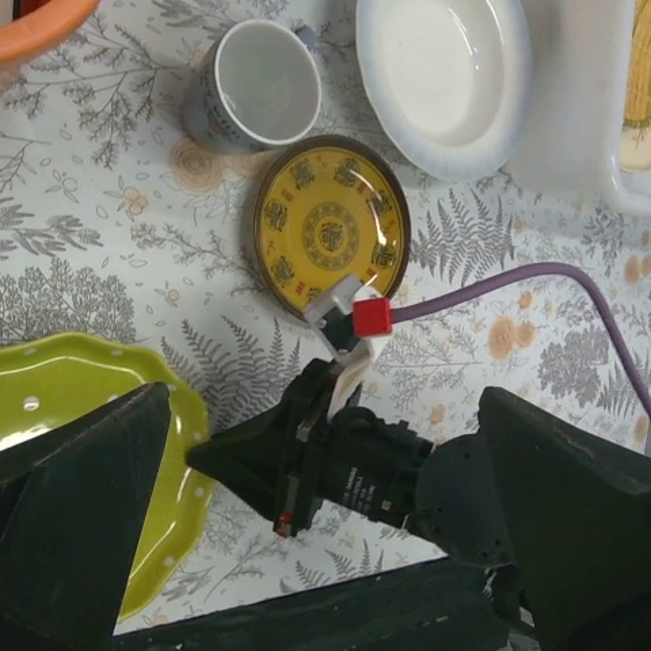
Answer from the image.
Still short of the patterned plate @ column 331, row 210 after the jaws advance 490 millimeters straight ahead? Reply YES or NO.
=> NO
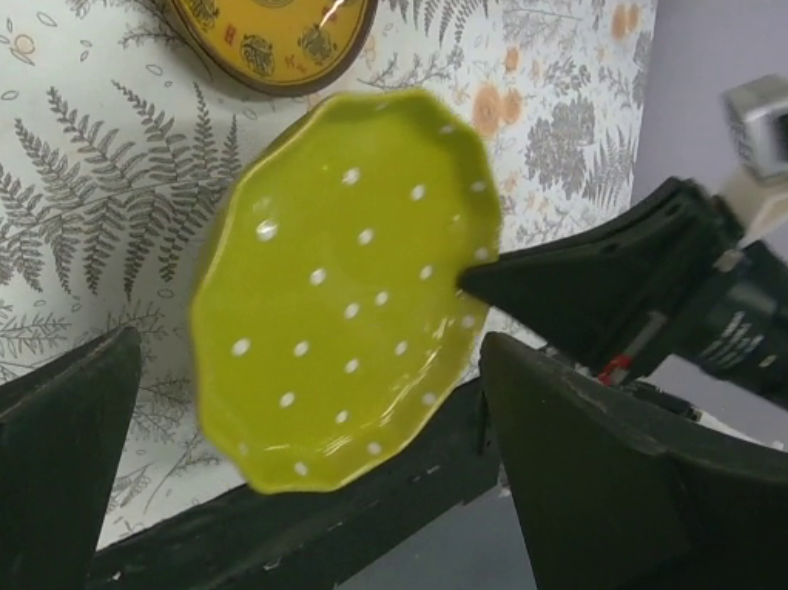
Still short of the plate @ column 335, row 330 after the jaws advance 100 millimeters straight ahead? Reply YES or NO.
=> NO
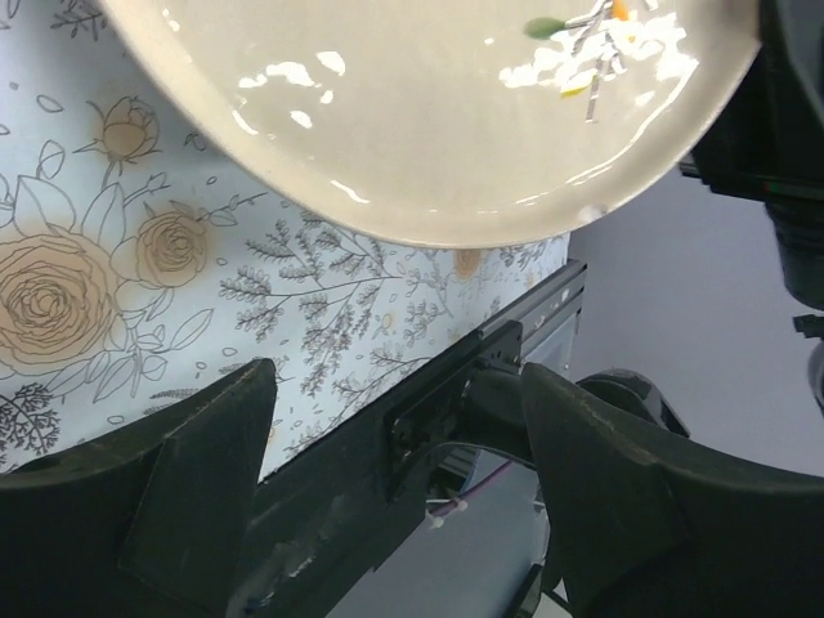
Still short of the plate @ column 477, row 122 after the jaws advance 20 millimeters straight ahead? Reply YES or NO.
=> YES
